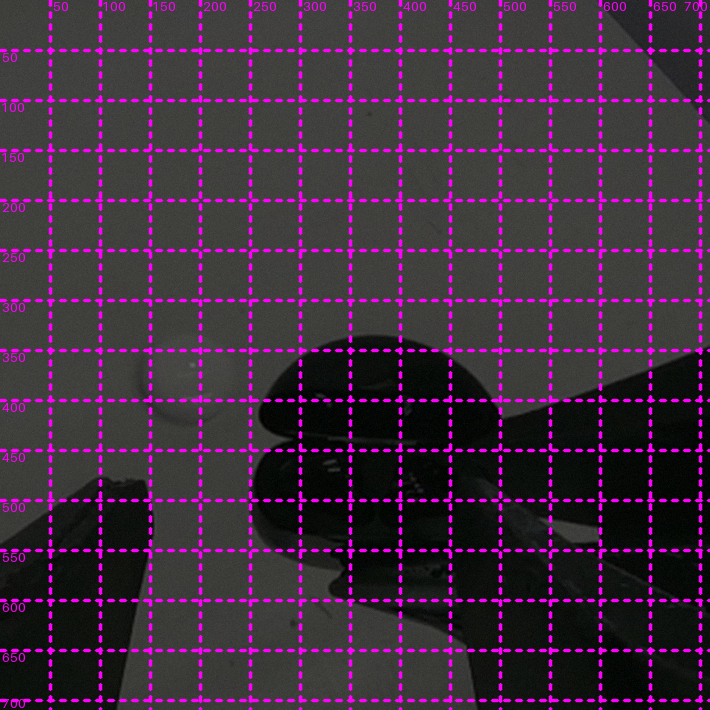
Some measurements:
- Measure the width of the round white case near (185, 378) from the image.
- 49 mm or so.
